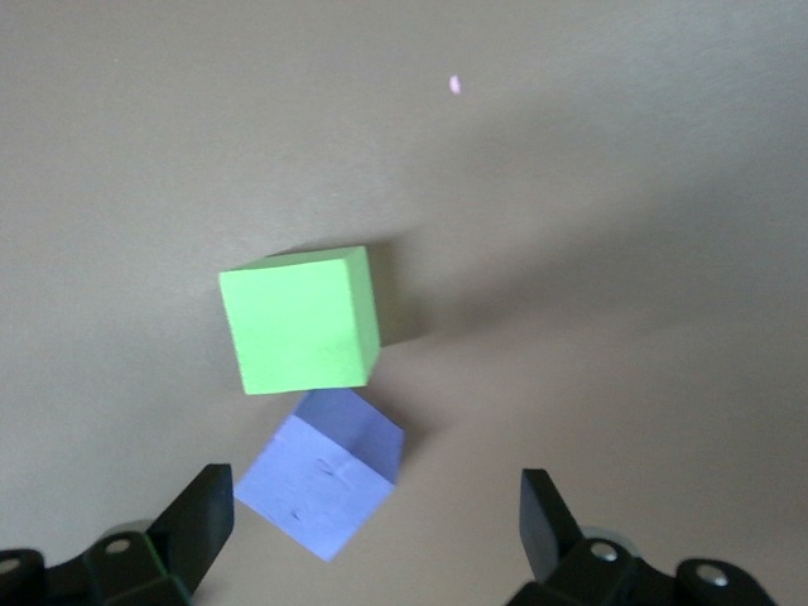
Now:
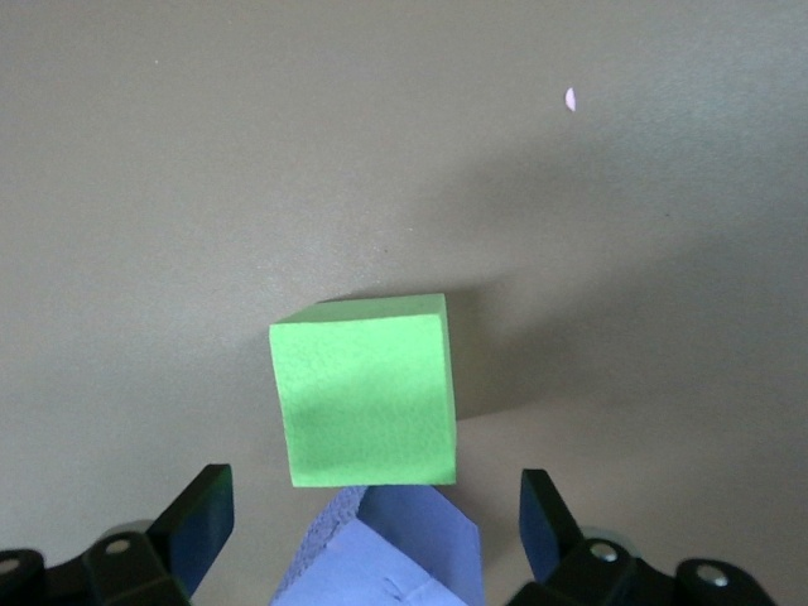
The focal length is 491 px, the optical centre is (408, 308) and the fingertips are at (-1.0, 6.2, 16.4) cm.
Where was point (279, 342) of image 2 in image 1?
[227, 285]
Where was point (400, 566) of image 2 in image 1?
[330, 450]
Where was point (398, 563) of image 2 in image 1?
[328, 448]
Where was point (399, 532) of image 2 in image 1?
[328, 425]
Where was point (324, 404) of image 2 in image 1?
[265, 331]
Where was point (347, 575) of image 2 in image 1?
[290, 458]
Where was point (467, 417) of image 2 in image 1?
[389, 344]
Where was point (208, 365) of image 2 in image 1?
[180, 312]
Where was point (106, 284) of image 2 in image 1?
[90, 250]
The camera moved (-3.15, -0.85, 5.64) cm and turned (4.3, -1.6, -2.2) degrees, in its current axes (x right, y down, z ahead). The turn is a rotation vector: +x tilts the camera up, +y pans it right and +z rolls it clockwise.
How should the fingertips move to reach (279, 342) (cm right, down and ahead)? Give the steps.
In image 1: (227, 285)
Lens distortion: small
Corrected for the turn = (227, 285) rotated by (-4.3, 1.6, 2.2) degrees = (243, 315)
Parallax in x = 243 − 279 = -36 px
Pixels from centre = 243 − 408 = -165 px
Depth = (focal length × move right − pixels from centre × move ahead) / parallax = (491 × (-3.15) − (-165) × 5.64) / (-36) = (-1546.65 − (-930.6)) / (-36) = -616.05 / (-36) = 17.1 cm
Right of the camera = (x − centre x) × depth / focal length = (279 − 408) × 17.1 / 491 = -4.5 cm
Down from the camera = (y − centre y) × depth / focal length = (342 − 308) × 17.1 / 491 = 1.2 cm
Offset = (right, down, depth) − fingertips = (-4.5, 1.2, 17.1) − (-1.0, 6.2, 16.4) = (-3.5, -5.0, 0.7) cm
Would the fingertips close on that exact spot? no
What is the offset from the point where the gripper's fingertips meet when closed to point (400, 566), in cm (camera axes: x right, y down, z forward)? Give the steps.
In image 1: (330, 450)
Lens distortion: small
Corrected for the turn = (330, 450) rotated by (-4.3, 1.6, 2.2) degrees = (336, 487)
Parallax in y = 487 − 566 = -79 px
Pixels from centre = 487 − 308 = 179 px
Depth = (focal length × move down − pixels from centre × move ahead) / parallax = (491 × (-0.85) − 179 × 5.64) / (-79) = (-417.35 − 1009.56) / (-79) = -1426.91 / (-79) = 18.1 cm
Right of the camera = (x − centre x) × depth / focal length = (400 − 408) × 18.1 / 491 = -0.3 cm
Down from the camera = (y − centre y) × depth / focal length = (566 − 308) × 18.1 / 491 = 9.5 cm
Offset = (right, down, depth) − fingertips = (-0.3, 9.5, 18.1) − (-1.0, 6.2, 16.4) = (0.7, 3.3, 1.7) cm
Would the fingertips close on that exact spot? no
